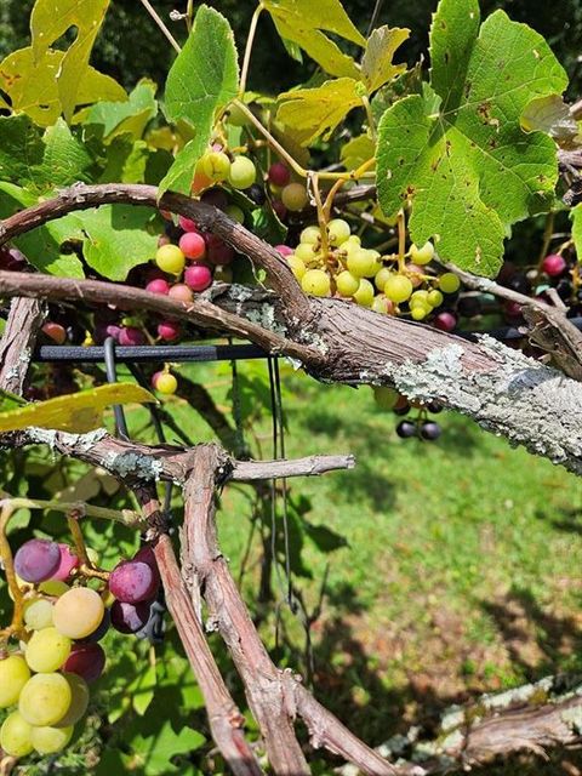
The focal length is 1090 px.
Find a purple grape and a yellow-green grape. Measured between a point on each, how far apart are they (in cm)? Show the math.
Purple grape: at (132, 582), depth ≈ 40.9 cm
Yellow-green grape: at (79, 611), depth ≈ 40.6 cm
Difference across the image ≈ 2.2 cm
Depth difference = 40.9 − 40.6 = 0.3 cm
Straight-line distance = √(difference across the image² + depth difference²) = √(2.2² + 0.3²) = 2.2 cm
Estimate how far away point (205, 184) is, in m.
0.514
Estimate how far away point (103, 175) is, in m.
0.558
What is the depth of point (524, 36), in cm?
47.6
